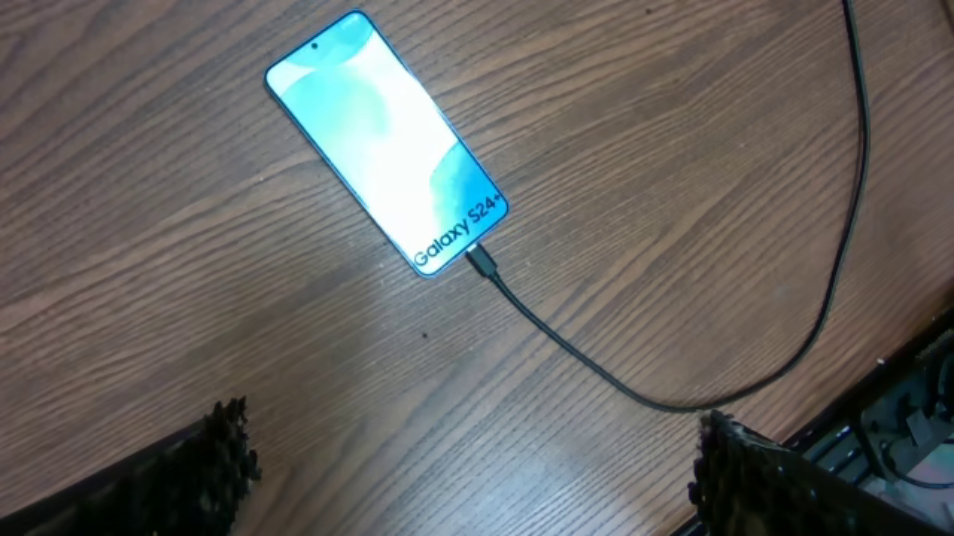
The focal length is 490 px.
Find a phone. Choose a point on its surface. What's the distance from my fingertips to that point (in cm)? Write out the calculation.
Where the fingertips would meet: pixel (473, 439), depth ≈ 9.5 cm
Phone: pixel (346, 88), depth ≈ 29.3 cm
Ahead = object depth - fingertip depth = 29.3 - 9.5 = 19.8 cm
Right of the fingertips ≈ -7.9 cm
Down from the fingertips ≈ -14.3 cm
Total distance = sqrt(ahead^2 + right^2 + down^2) = sqrt(19.8^2 + (-7.9)^2 + (-14.3)^2) = 25.7 cm
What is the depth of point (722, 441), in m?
0.09
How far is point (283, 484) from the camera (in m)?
0.30
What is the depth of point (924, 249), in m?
0.42
